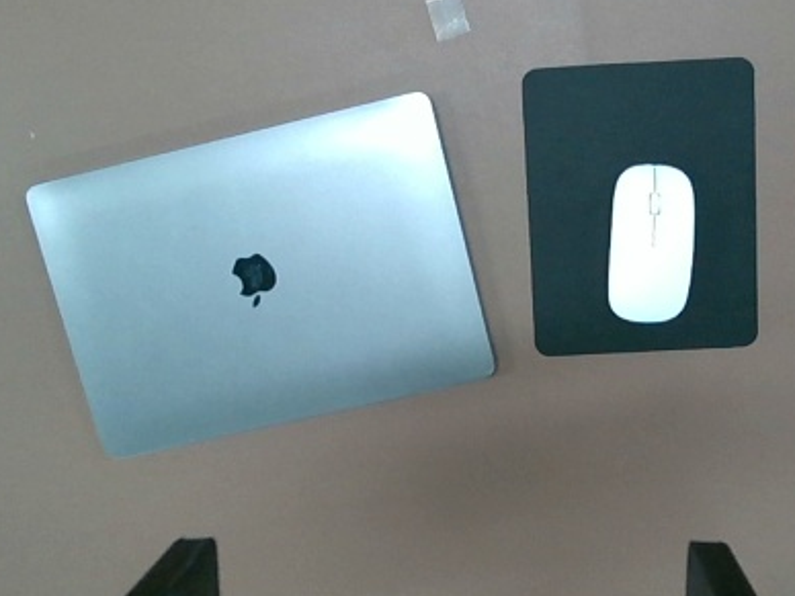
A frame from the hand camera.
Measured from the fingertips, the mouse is 16.8 inches away.
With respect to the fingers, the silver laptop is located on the left.
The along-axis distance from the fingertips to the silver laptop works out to 16.1 inches.
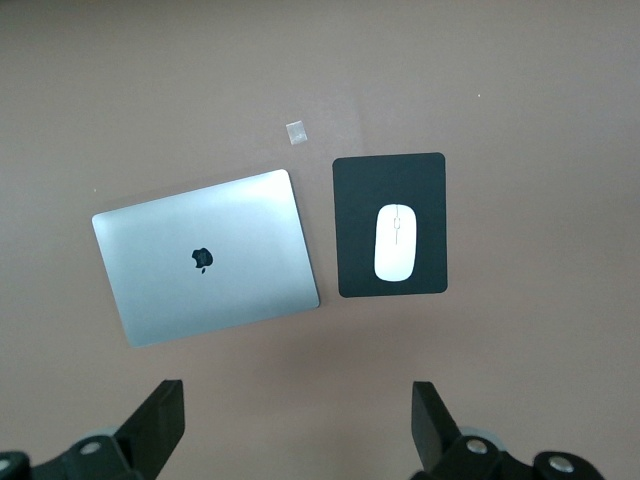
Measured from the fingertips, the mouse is 16.9 inches away.
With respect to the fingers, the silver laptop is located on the left.
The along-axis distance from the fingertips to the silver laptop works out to 16.1 inches.
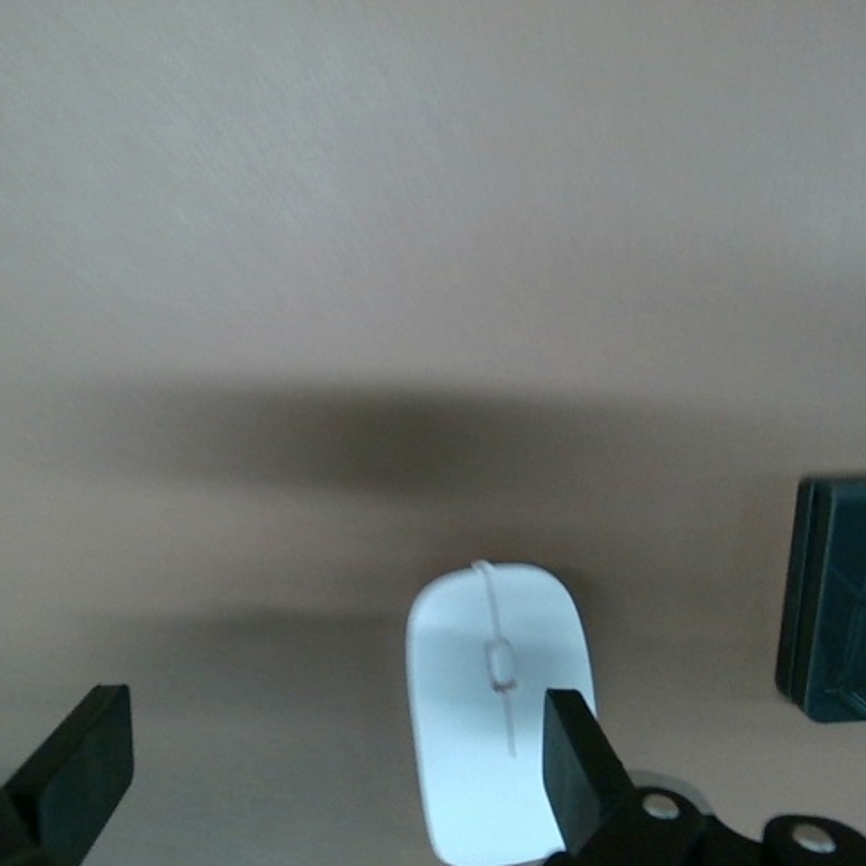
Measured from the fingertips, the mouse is 3.0 inches away.
